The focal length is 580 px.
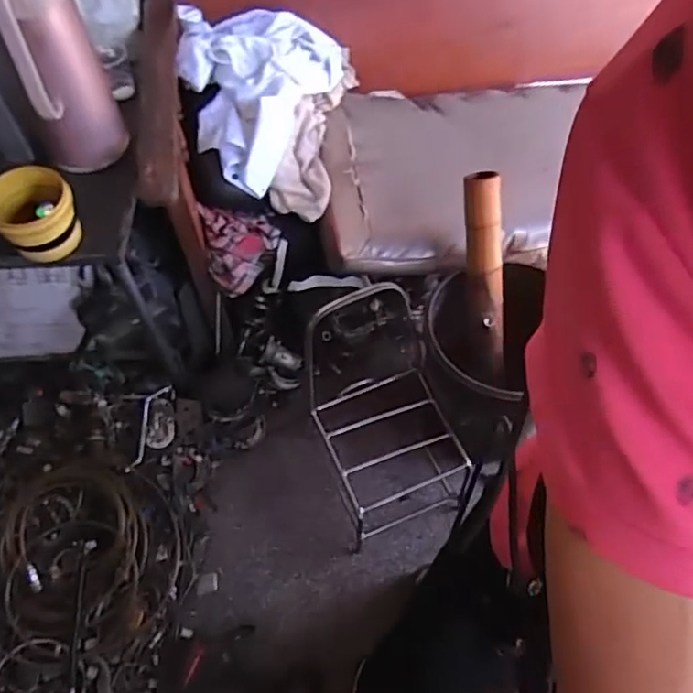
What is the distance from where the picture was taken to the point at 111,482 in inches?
47.33

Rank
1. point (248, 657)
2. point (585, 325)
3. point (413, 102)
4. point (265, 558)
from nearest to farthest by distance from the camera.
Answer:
point (585, 325)
point (248, 657)
point (265, 558)
point (413, 102)

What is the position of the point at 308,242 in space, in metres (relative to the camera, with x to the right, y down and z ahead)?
(-0.081, -0.207, 1.195)

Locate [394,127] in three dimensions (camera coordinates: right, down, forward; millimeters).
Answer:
(101, -476, 1333)

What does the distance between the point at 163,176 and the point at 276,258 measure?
0.303 meters

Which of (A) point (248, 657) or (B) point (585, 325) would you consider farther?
(A) point (248, 657)

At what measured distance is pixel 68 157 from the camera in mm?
1061

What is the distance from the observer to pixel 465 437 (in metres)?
1.261

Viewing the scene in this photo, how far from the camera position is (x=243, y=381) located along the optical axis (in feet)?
4.434

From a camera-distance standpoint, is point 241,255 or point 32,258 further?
point 241,255

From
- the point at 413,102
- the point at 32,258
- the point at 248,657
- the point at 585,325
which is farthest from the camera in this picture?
the point at 413,102

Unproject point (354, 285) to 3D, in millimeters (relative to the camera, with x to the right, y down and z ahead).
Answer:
(15, -130, 1288)

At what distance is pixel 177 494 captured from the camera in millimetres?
1225

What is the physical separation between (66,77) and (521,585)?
98.6 cm

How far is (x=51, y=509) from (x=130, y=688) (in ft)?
1.319

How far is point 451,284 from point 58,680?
3.490 ft

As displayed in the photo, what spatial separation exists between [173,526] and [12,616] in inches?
13.52

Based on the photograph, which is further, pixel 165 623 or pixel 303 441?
pixel 303 441

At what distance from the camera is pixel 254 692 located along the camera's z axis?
104.8 centimetres

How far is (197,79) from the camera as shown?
1.153 m

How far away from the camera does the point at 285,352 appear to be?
4.557 ft

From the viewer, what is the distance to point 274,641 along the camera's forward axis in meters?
1.102

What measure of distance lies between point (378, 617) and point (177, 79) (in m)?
1.139
